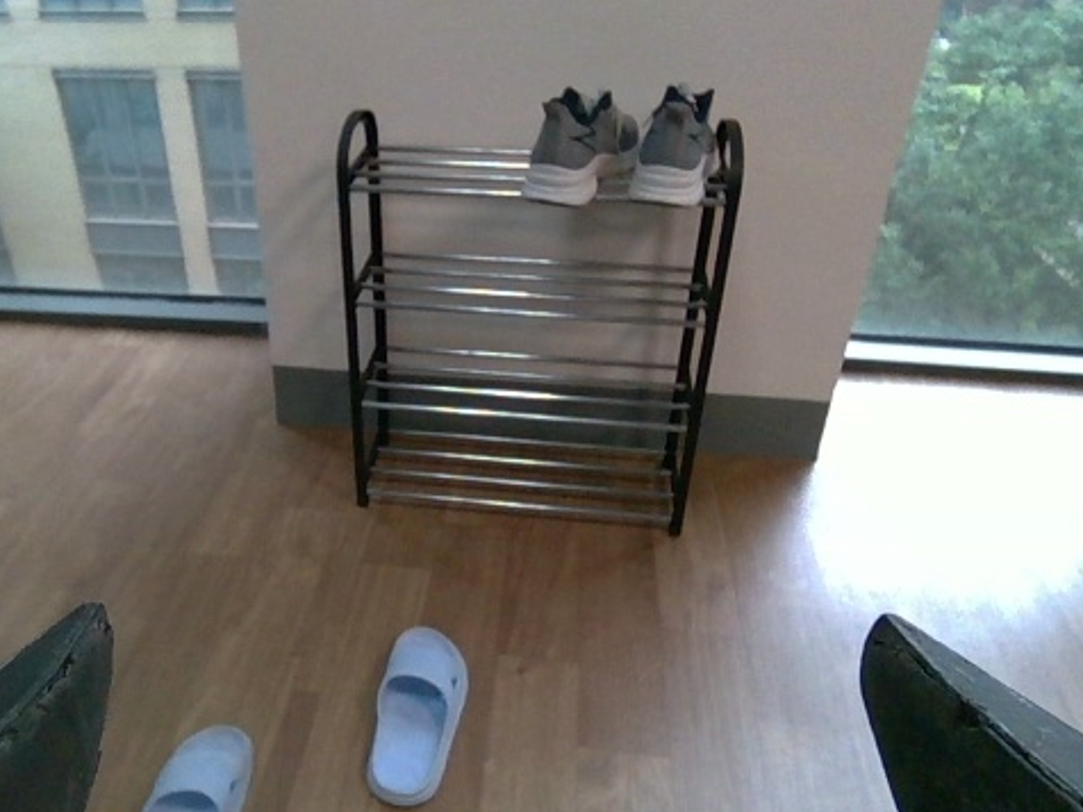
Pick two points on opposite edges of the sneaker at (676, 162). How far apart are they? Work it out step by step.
Real size ≈ 12.0 cm
Edge pixels: (666, 202), (694, 95)
Apparent size = √((694 − 666)² + (202 − 95)²) = 111 px
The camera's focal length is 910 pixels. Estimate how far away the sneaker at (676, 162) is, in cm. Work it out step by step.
Distance from the camera = focal length × real size ÷ apparent size = 910 × 12.0 ÷ 111 = 98.4 cm
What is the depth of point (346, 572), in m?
1.170
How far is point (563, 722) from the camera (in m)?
0.967
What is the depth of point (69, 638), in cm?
9.1
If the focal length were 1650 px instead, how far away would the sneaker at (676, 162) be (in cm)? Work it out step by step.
Distance from the camera = focal length × real size ÷ apparent size = 1650 × 12.0 ÷ 111 = 178.4 cm
